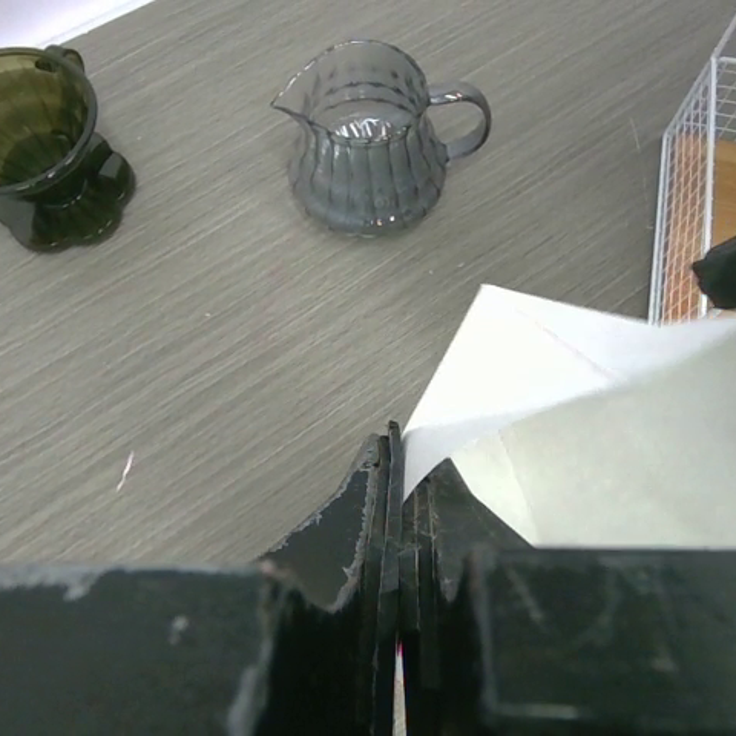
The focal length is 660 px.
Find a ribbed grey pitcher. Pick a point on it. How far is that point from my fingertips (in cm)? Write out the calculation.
Where the fingertips would meet: at (404, 451), depth ≈ 14.9 cm
Ribbed grey pitcher: at (367, 172), depth ≈ 41.5 cm
Ahead = object depth - fingertip depth = 41.5 - 14.9 = 26.6 cm
Right of the fingertips ≈ -2.9 cm
Down from the fingertips ≈ -14.2 cm
Distance = √(ahead² + right² + down²) = √(26.6² + (-2.9)² + (-14.2)²) = 30.3 cm
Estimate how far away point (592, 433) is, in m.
0.152
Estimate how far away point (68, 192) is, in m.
0.441
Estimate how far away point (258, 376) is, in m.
0.433
